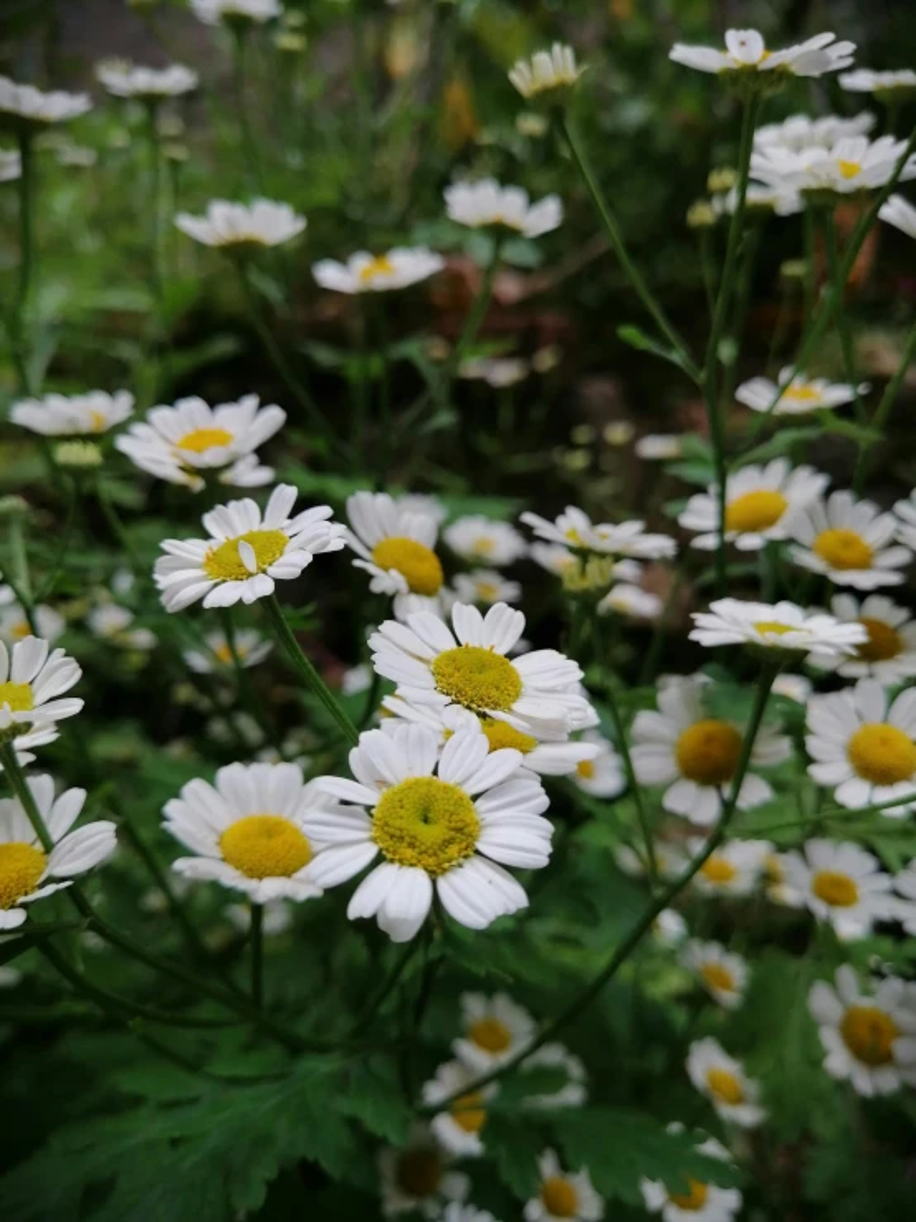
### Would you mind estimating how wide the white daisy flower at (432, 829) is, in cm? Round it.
2 centimetres.

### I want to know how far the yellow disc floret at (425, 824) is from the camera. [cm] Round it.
13 centimetres.

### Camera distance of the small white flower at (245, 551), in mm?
139 millimetres.

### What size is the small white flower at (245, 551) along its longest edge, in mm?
18 millimetres.

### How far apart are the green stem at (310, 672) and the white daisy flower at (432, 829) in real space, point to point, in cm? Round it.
2 centimetres.

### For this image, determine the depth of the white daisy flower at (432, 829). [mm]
128 millimetres.

